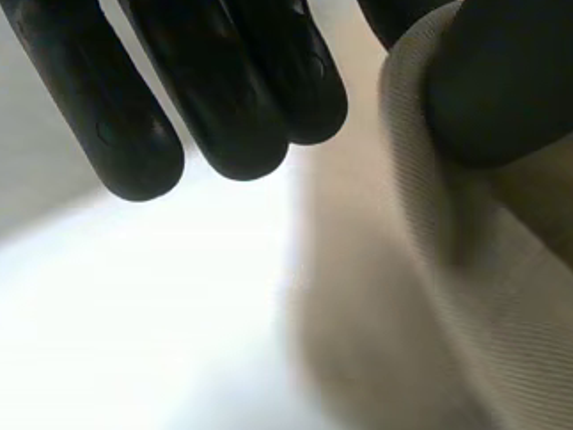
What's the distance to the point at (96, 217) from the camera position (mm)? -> 602 mm
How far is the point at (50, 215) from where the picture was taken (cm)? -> 64.1 cm
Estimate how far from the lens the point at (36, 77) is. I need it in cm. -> 61.4 cm
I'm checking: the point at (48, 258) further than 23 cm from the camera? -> yep
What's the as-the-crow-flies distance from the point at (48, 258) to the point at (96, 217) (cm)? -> 6.1 cm
